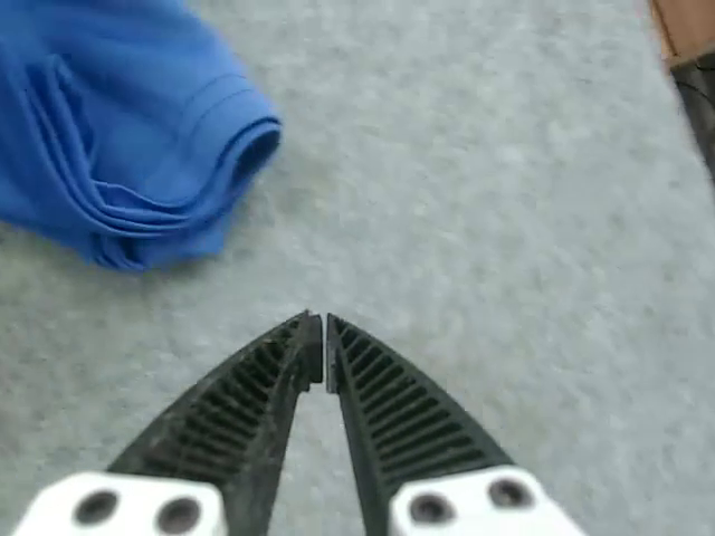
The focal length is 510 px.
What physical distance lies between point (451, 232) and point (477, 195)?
2.4cm

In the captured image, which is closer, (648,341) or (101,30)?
(101,30)

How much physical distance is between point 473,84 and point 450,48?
21 millimetres

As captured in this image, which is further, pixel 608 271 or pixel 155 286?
pixel 608 271

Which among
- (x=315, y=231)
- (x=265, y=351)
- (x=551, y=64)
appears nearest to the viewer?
(x=265, y=351)

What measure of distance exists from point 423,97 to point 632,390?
202mm

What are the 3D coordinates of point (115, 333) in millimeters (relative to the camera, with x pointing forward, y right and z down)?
(209, -97, 29)

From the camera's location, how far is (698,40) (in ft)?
3.196

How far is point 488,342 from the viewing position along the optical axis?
26.2 centimetres

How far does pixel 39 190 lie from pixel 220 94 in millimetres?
77

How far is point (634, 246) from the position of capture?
29.1cm

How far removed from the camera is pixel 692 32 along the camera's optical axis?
979 mm

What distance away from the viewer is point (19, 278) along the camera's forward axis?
199 millimetres

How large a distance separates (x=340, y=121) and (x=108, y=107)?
98 millimetres

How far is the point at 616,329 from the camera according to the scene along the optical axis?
0.287 meters

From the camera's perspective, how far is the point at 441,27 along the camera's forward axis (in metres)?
0.255

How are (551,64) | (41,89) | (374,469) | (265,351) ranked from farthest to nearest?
1. (551,64)
2. (41,89)
3. (265,351)
4. (374,469)

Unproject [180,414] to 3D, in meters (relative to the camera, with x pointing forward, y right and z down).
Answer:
(0.092, -0.031, 0.028)

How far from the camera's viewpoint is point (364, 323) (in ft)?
0.794

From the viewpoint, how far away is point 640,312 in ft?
0.961

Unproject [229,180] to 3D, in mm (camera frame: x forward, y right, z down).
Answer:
(206, -50, -33)

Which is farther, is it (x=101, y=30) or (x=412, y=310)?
(x=412, y=310)
